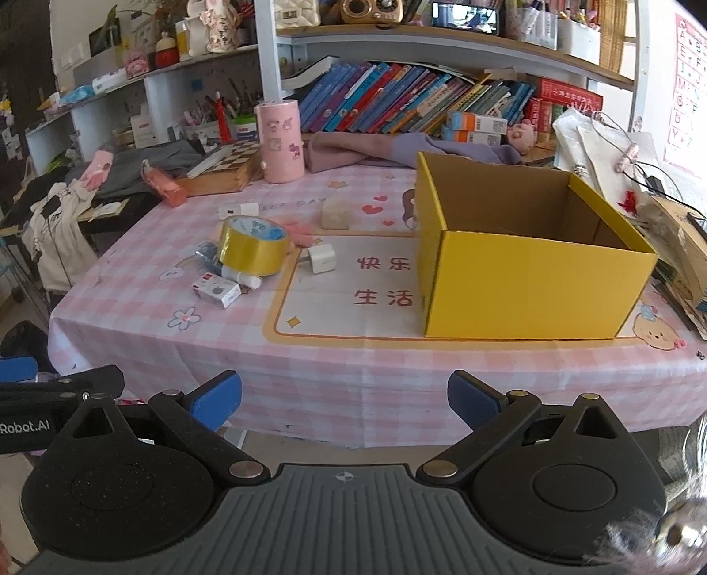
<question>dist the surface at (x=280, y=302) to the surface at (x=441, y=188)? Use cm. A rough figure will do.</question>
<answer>Close to 25 centimeters.</answer>
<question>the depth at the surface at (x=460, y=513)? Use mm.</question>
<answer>About 45 millimeters.</answer>
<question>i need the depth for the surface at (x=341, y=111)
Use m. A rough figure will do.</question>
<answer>It's 0.73 meters away.</answer>
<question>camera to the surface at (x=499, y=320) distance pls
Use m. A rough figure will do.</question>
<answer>Estimated at 0.28 meters.</answer>
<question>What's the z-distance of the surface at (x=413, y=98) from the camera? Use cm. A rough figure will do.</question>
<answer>68 centimeters.</answer>
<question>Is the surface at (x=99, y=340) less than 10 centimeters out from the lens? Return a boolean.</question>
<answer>False</answer>
